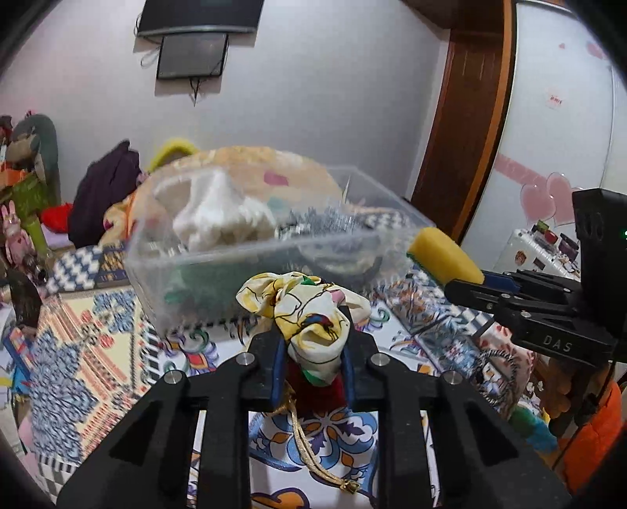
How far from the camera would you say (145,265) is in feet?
0.378

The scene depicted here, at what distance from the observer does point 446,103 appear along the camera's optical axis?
1698 mm

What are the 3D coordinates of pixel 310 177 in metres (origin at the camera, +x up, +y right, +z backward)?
(0.099, -0.005, -0.307)

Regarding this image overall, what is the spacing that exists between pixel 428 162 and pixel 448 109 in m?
0.603

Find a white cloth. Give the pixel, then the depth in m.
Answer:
(220, 219), 0.132 m

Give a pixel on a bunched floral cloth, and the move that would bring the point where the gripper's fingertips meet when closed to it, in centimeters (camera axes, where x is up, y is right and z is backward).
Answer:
(309, 309), offset (1.1, -0.2, 3.1)

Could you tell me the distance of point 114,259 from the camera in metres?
0.203

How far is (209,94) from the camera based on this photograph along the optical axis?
3.681ft

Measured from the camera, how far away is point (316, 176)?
31.0cm

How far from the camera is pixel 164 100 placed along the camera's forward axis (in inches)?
39.70

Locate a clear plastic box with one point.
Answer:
(250, 251)

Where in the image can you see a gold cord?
[305,452]

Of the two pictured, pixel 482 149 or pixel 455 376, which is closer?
pixel 455 376

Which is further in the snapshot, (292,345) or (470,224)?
(470,224)

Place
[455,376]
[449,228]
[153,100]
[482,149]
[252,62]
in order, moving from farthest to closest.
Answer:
[449,228] > [482,149] > [252,62] > [153,100] > [455,376]

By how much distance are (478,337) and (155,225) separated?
1.076ft

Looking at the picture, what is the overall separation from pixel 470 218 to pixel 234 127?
156.5 centimetres

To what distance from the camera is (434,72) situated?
1627mm

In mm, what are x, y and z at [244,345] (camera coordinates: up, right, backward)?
(-70, -53, -168)

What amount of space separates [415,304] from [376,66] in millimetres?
1963

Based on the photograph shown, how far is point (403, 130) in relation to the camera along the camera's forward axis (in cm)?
191.0
